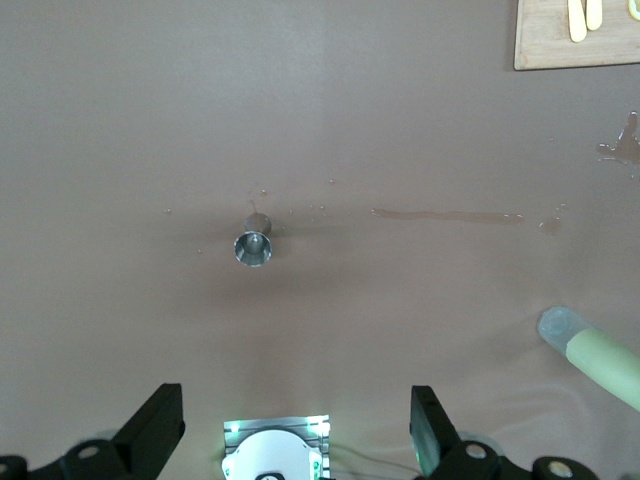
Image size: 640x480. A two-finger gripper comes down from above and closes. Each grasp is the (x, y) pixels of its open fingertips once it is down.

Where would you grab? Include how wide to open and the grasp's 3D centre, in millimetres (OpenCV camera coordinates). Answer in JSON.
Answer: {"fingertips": [[229, 237], [278, 248]], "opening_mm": 68, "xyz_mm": [-95, -2, 533]}

